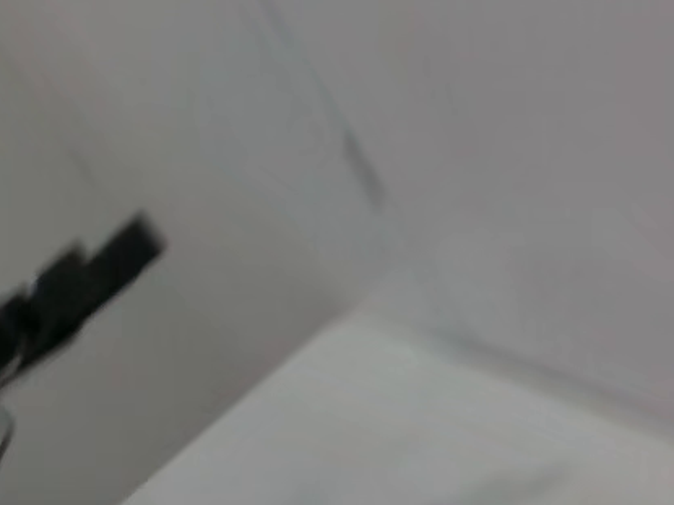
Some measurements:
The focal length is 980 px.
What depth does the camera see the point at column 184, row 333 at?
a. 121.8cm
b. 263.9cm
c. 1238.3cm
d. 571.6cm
a.
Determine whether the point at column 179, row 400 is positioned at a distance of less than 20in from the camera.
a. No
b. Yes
a.
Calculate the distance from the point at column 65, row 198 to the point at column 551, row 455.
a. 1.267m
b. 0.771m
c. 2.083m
b.
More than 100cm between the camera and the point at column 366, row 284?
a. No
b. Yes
a.
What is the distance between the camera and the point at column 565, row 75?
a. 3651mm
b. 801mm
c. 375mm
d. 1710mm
c.
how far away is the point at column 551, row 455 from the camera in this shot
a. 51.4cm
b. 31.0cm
a.
